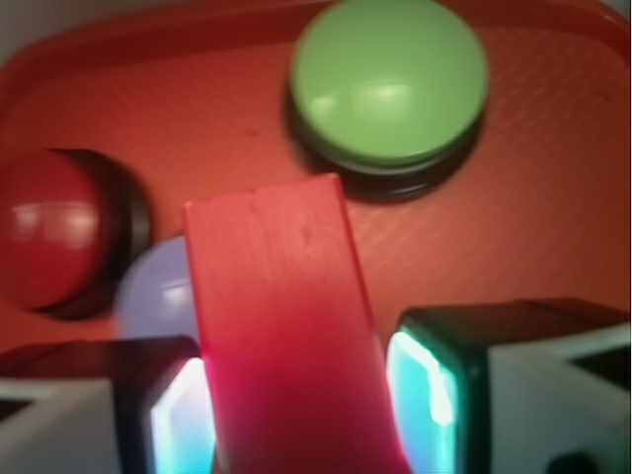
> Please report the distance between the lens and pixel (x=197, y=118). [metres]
0.170 metres.
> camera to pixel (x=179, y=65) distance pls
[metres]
0.175 metres.
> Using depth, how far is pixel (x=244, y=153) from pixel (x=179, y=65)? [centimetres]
6.6 centimetres.
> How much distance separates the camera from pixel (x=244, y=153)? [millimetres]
164 millimetres.
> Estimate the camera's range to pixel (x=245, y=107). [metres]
0.167 metres.
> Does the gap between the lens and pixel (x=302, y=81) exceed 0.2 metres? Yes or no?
No.
